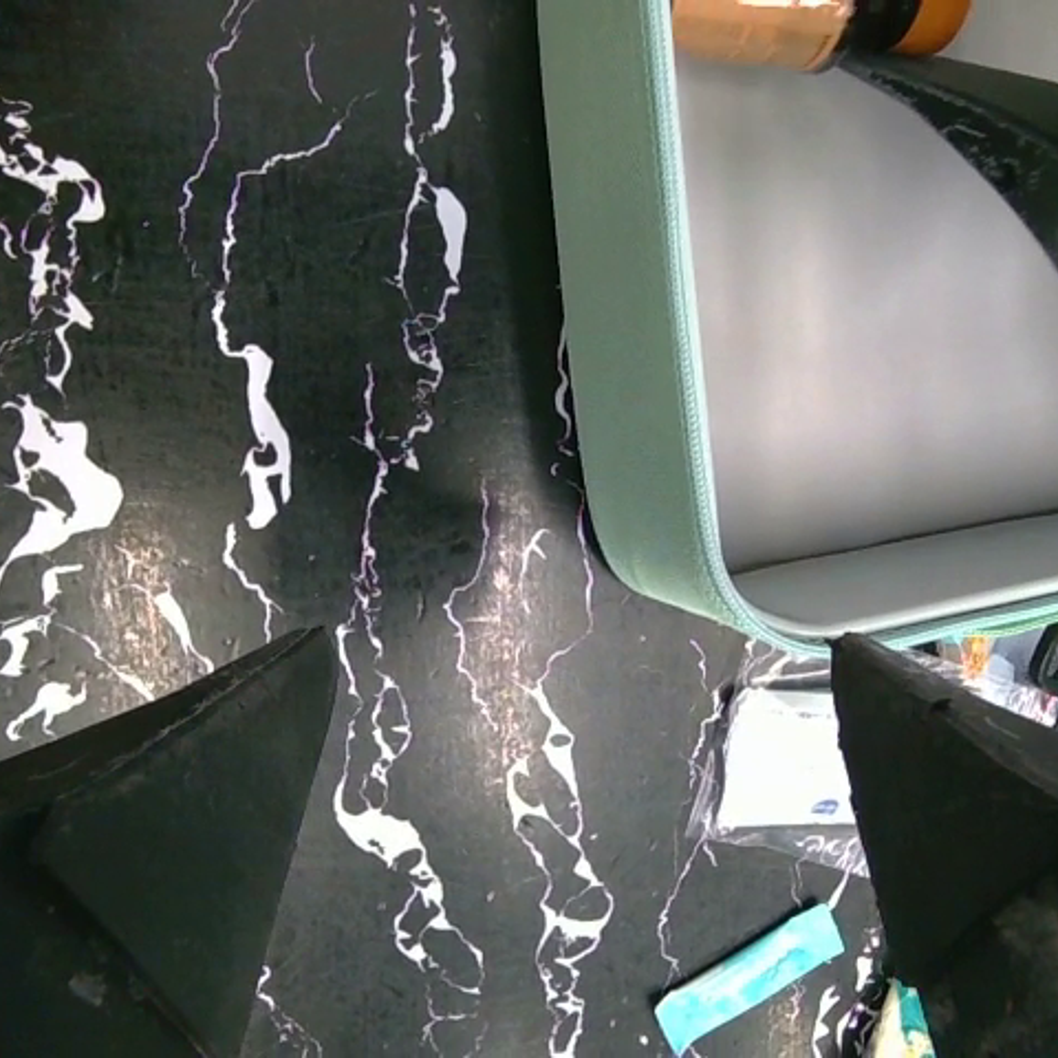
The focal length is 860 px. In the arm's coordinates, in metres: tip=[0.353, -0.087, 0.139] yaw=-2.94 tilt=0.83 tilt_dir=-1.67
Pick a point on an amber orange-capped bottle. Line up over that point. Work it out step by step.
Amber orange-capped bottle: at (801, 34)
Where the gripper would land: (453, 566)
Offset right in the image ≈ 0.083 m
Offset up in the image ≈ 0.148 m
Image right, in the arm's axes = (cos(yaw), sin(yaw)) = (cos(-2.94), sin(-2.94)) = (-0.980, -0.200)
Image up, in the arm's axes = (-sin(yaw), cos(yaw)) = (0.200, -0.980)
Move = offset right × image right + offset up × image up = 0.083 × (-0.980, -0.200) + 0.148 × (0.200, -0.980) = (-0.052, -0.162) m
Goal = tip + move = (0.353, -0.087) + (-0.052, -0.162) = (0.301, -0.249) m
Length of the move = √((-0.052)² + (-0.162)²) = 0.170 m
Lined up before the move (within 0.02 m)? 0.170 ≥ 0.02, so no
